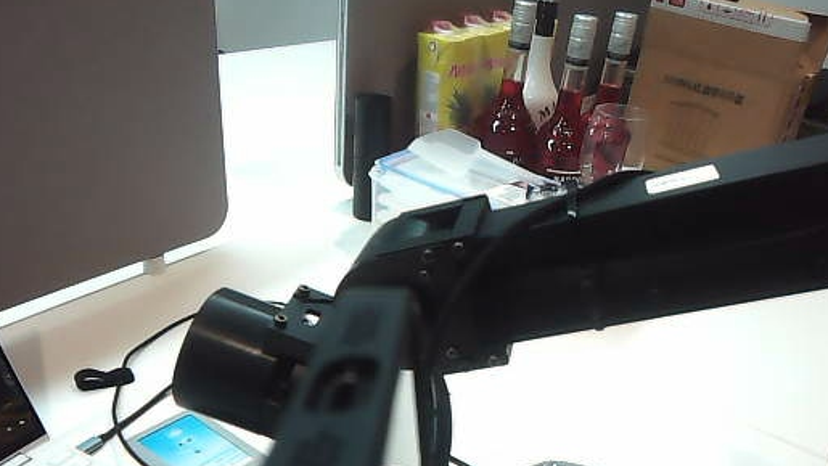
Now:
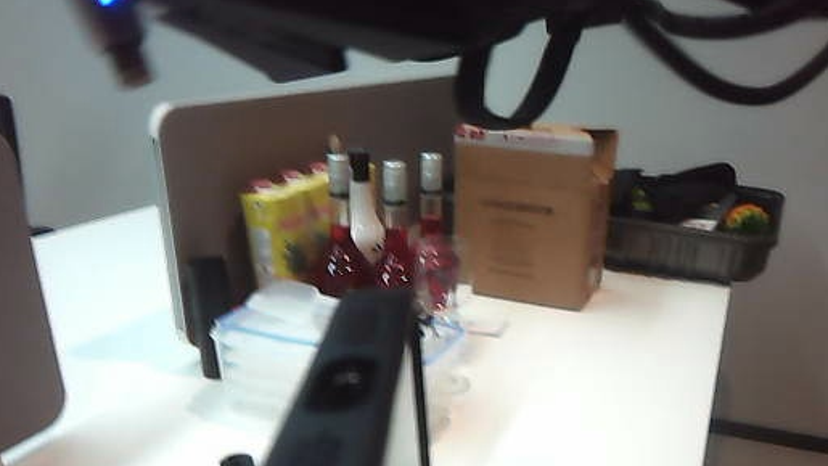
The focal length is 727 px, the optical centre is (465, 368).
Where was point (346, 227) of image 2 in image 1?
[519, 83]
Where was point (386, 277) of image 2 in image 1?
[550, 142]
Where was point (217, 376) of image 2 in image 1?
[368, 217]
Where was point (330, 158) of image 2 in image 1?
[518, 3]
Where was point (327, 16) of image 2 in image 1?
moved
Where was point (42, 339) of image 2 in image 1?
[214, 148]
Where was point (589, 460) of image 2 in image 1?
[730, 370]
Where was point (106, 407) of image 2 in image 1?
[262, 228]
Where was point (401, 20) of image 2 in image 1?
moved
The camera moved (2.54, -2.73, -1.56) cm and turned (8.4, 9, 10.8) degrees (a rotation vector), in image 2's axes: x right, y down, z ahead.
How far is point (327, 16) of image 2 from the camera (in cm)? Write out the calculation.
Same point in image 1: it moved, so can't triangulate
Depth by eye ≈ 15.0 cm
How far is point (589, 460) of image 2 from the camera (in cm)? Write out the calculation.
Same point in image 1: (730, 370)
Lens distortion: small
With the camera's turn undone = (730, 370) rotated by (-8.4, -9, -10.8) degrees = (614, 437)
Disparity in x = 614 - 589 = 25 px
Pixels from centre = 614 - 465 = 149 px
Depth = (focal length * move right - pixels from centre * move ahead) / disparity = (727 * 2.54 - 149 * (-1.56)) / 25 = (1846.58 - (-232.44)) / 25 = 2079.02 / 25 = 83.2 cm
